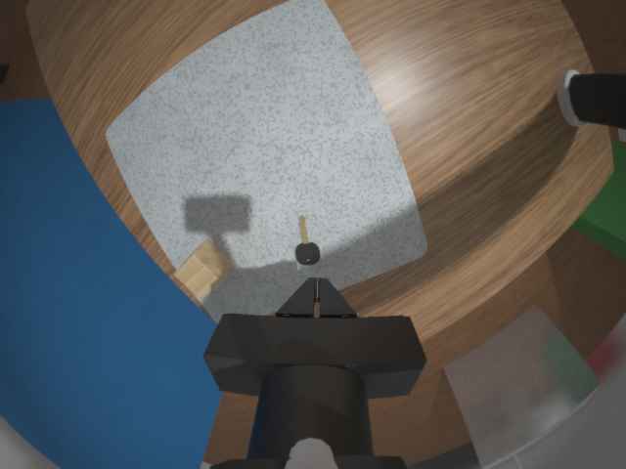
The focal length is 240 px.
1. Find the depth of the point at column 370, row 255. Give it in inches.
11.1
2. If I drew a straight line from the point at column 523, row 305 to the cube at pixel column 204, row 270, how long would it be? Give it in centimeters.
176.8
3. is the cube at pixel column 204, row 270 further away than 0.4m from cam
no
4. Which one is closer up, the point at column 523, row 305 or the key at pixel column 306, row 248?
key at pixel column 306, row 248
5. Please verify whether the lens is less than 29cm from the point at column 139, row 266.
no
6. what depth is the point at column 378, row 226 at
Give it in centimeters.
26.7
